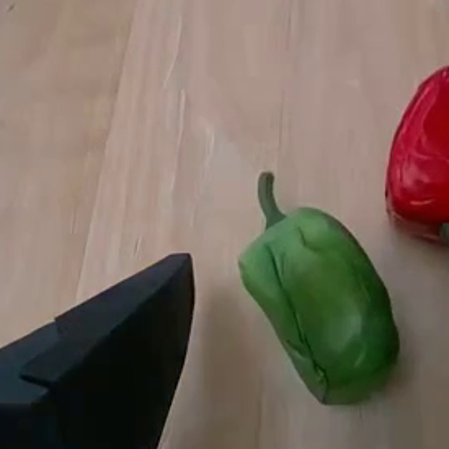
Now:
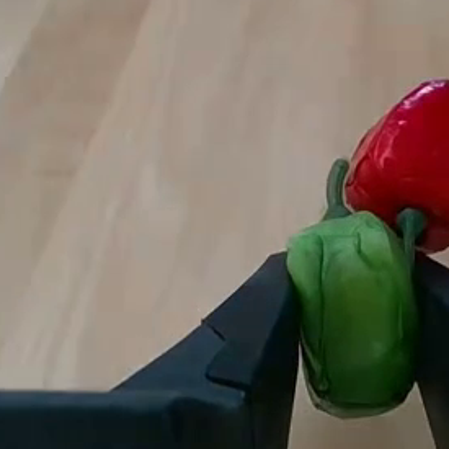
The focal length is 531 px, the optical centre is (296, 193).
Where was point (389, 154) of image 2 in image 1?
moved
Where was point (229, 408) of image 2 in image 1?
on the gripper
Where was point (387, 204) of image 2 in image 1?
moved
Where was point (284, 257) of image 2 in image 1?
on the gripper
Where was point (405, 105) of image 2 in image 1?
moved
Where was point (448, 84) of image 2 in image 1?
moved
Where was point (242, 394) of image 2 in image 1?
on the gripper
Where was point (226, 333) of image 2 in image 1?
on the gripper
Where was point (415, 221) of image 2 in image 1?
on the gripper
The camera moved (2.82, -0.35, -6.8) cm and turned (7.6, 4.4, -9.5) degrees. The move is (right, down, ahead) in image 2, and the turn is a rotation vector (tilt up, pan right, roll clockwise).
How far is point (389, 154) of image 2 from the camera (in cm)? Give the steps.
Same point in image 1: it moved, so can't triangulate
Depth ≈ 10.5 cm
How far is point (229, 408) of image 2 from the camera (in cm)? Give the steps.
Same point in image 1: it moves with the camera, so can't triangulate
Depth ≈ 5.1 cm
